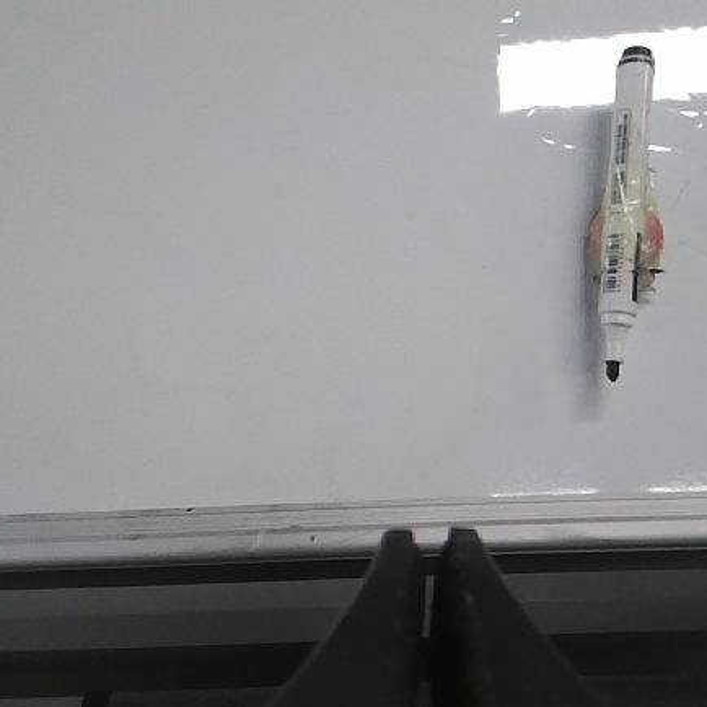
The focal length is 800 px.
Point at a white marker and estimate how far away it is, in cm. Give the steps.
Position in the image: (627, 183)
Endpoints: (618, 375), (631, 48)
Span in pixels = sqrt((631 - 618)^2 + (375 - 48)^2) = 327 px
True span: about 14.2 cm
Distance = focal length * true span / span in pixels = 800 * 14.2 / 327 = 34.7 cm
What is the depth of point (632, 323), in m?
0.328
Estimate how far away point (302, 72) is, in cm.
35.3
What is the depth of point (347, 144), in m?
0.346
